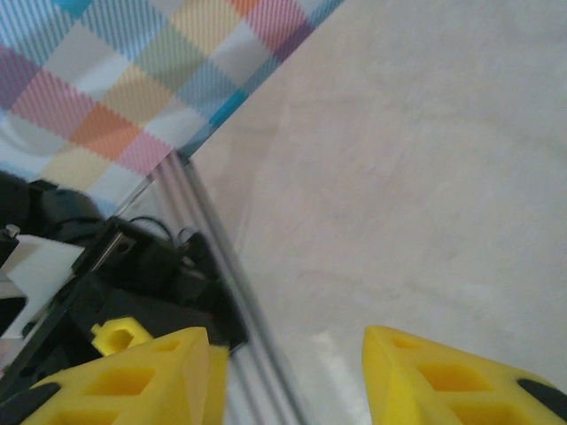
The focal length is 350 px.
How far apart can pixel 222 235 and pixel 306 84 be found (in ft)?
0.892

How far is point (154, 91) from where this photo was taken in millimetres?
591

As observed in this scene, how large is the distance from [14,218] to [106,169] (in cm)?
48.8

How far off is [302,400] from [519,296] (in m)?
0.244

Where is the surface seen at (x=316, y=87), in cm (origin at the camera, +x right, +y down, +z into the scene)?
(5.7, -19.5, 53.3)

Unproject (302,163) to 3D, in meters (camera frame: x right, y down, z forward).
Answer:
(0.033, -0.072, 0.499)

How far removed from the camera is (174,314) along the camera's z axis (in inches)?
6.46

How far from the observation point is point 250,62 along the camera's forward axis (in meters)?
0.634

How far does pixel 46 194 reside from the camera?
0.230m

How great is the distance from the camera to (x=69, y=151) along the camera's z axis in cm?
59.5

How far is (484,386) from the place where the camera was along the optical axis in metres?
0.062

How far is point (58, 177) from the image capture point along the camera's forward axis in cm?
61.8

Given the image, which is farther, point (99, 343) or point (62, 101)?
point (62, 101)

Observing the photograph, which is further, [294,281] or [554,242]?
[294,281]

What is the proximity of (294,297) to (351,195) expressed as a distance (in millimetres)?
146

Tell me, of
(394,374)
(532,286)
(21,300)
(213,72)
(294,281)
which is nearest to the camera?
(394,374)

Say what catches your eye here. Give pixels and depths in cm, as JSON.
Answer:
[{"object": "plaid wall", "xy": [133, 80], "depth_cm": 56.2}]

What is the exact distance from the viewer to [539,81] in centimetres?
36.1
